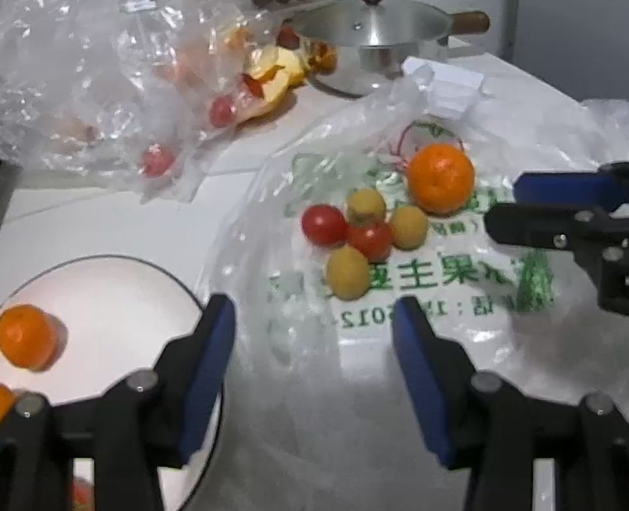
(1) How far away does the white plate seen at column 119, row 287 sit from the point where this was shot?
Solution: The range from the camera to the white plate seen at column 119, row 287 is 21.4cm.
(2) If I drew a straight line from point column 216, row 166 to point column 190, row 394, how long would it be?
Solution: The direct distance between point column 216, row 166 and point column 190, row 394 works out to 26.5cm.
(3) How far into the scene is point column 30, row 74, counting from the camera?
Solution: The scene depth at point column 30, row 74 is 21.5cm.
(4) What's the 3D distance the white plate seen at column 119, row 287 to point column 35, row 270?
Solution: The distance from the white plate seen at column 119, row 287 to point column 35, row 270 is 11.4cm.
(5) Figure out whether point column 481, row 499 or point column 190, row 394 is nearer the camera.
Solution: Looking at point column 190, row 394 and point column 481, row 499, what sits nearer the lens is point column 481, row 499.
